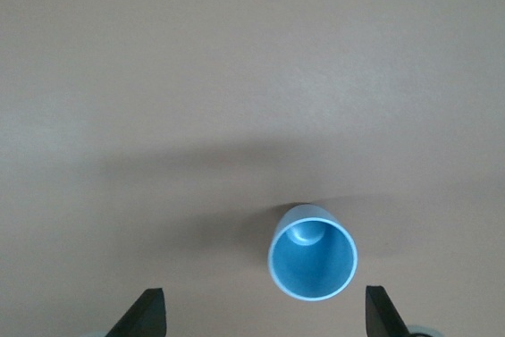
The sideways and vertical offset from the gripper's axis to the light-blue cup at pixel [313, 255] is 4.1 cm to the right and 6.6 cm down.
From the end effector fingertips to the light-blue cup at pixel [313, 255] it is 23.7 cm.
